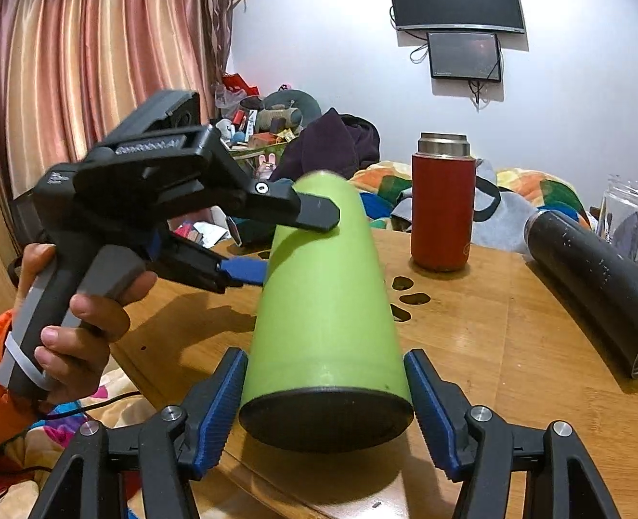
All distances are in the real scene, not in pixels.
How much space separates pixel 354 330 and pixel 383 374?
18 mm

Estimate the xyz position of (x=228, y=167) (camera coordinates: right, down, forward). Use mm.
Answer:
(-37, -38, 116)

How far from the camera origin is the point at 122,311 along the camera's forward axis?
0.132m

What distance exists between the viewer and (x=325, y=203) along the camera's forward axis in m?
0.145

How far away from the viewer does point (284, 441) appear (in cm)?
9.9

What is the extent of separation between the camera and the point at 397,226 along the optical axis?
0.599 metres

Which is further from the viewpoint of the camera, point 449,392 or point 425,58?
point 425,58

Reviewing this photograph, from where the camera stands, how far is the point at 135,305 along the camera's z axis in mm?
264

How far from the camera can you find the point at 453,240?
0.824ft

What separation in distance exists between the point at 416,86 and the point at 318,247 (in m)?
1.780

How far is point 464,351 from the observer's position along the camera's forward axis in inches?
6.69

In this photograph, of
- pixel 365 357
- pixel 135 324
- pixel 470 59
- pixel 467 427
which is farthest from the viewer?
pixel 470 59

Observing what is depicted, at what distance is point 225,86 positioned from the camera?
193.0cm

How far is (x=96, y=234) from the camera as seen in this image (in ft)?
0.410

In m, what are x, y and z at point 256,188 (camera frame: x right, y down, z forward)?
(-0.028, -0.032, 0.129)

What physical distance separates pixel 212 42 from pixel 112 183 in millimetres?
2409

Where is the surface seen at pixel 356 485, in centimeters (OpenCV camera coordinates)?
(1.6, 9.7, 10.1)

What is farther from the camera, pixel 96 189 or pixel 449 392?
pixel 96 189

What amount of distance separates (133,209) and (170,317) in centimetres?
13.6

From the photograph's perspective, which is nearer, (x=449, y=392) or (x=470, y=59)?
(x=449, y=392)

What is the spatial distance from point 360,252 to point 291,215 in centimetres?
3.6

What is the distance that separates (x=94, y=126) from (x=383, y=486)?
1.971m

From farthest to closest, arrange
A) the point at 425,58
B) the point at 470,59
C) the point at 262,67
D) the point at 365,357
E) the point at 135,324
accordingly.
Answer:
the point at 262,67
the point at 425,58
the point at 470,59
the point at 135,324
the point at 365,357
